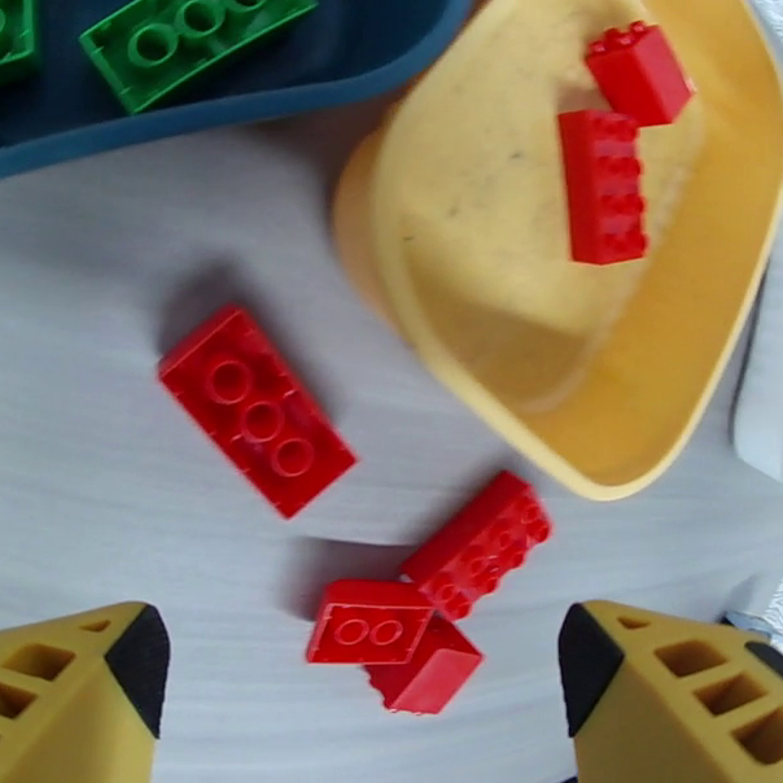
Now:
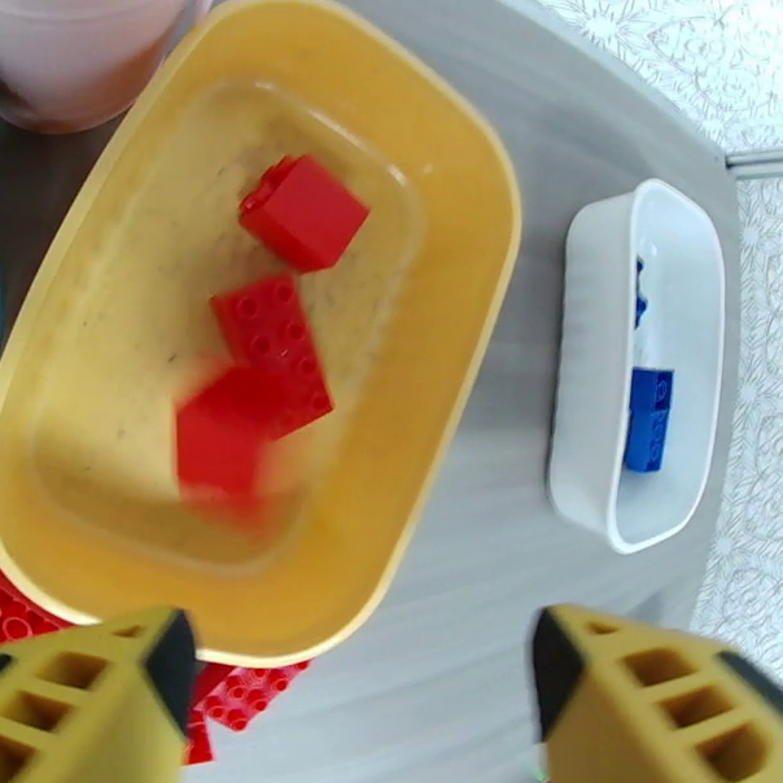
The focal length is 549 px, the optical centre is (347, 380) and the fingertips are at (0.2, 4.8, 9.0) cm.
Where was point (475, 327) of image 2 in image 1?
[759, 222]
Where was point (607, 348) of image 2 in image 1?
out of view
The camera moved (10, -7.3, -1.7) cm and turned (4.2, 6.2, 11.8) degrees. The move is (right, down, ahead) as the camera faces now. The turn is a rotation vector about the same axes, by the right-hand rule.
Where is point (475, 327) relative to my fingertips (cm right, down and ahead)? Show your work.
Match in image 1: (759, 222)
Lens distortion: too large to triangulate
Depth ≈ 23.1 cm
Right of the camera = (x − centre x) × depth / focal length = (475 − 347) × 23.1 / 549 = 5.4 cm
Down from the camera = (y − centre y) × depth / focal length = (327 − 380) × 23.1 / 549 = -2.2 cm
From the fingertips = (right, down, depth) − fingertips = (5.4, -2.2, 23.1) − (0.2, 4.8, 9.0) = (5.2, -7.0, 14.1) cm
Between the fingers? no
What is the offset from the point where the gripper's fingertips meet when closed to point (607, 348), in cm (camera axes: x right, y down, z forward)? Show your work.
Match in image 1: out of view, so can't triangulate
Depth ≈ 29.6 cm
Right of the camera ≈ 15.4 cm
Down from the camera ≈ -1.9 cm
From the fingertips = (right, down, depth) − fingertips = (15.4, -1.9, 29.6) − (0.2, 4.8, 9.0) = (15.2, -6.7, 20.6) cm
Between the fingers? no
